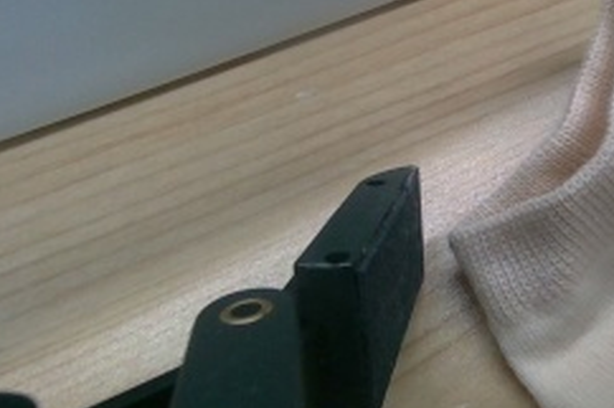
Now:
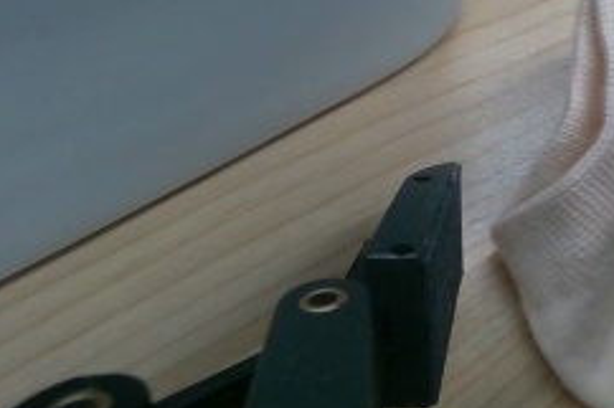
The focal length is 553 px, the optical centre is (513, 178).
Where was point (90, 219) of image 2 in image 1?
out of view
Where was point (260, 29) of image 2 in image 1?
out of view
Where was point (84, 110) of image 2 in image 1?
out of view
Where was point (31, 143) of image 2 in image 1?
out of view
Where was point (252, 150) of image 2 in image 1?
out of view
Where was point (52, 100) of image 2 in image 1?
out of view
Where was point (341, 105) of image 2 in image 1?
out of view
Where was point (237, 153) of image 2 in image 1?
out of view
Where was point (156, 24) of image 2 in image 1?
out of view
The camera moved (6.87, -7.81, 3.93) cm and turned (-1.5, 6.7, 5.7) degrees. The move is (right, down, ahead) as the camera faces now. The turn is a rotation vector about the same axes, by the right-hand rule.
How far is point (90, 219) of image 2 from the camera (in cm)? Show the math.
Match in image 1: out of view, so can't triangulate
Estimated depth ≈ 10.6 cm
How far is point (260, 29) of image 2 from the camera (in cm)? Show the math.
Match in image 1: out of view, so can't triangulate
Estimated depth ≈ 9.7 cm
